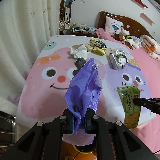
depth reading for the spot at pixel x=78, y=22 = 119.8 centimetres
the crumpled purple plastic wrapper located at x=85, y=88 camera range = 9.1 centimetres
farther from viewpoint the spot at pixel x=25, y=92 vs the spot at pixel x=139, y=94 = the spot at pixel x=25, y=92
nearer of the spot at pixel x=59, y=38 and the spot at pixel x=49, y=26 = the spot at pixel x=59, y=38
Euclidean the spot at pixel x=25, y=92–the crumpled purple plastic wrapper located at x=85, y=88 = 26.2 centimetres
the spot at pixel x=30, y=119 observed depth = 18.5 centimetres
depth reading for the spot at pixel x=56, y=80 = 28.2 centimetres
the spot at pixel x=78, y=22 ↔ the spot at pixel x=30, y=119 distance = 164.3 centimetres
